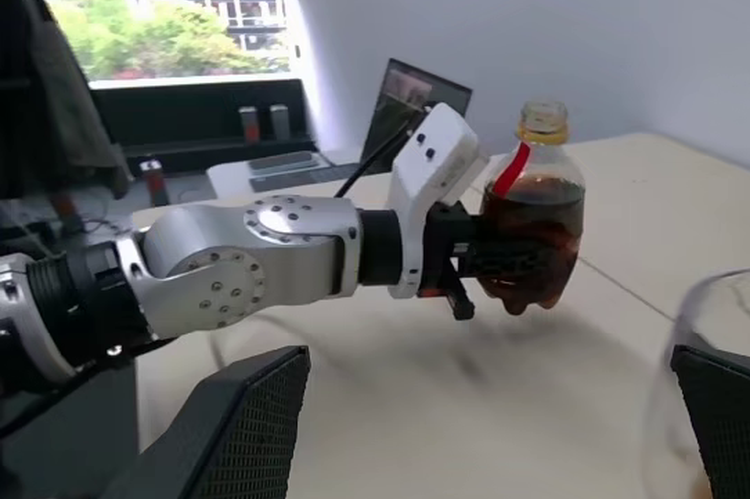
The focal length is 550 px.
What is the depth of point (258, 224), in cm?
30.7
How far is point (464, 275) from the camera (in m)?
0.377
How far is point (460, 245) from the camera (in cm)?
36.2
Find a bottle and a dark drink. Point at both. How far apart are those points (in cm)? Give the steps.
Bottle: at (551, 214), depth ~ 35.2 cm
Dark drink: at (515, 217), depth ~ 35.3 cm
Offset in the image plane ~ 2.3 cm
Depth offset = 35.3 - 35.2 = 0.1 cm
Distance = sqrt(offset in the image plane**2 + depth offset**2) = sqrt(2.3**2 + 0.1**2) = 2.3 cm
